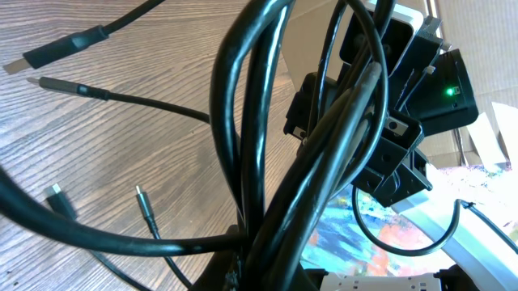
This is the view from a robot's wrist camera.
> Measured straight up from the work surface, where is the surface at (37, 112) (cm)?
Approx. 0.0 cm.
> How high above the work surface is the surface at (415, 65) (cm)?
Approx. 38.6 cm.
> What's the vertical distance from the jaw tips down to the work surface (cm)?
Approx. 33.1 cm.
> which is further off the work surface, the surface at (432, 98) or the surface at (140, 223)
The surface at (432, 98).
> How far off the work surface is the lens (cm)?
Approx. 39.0 cm.
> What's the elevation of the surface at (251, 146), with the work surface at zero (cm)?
Approx. 34.5 cm.
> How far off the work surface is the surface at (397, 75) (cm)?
Approx. 37.3 cm.
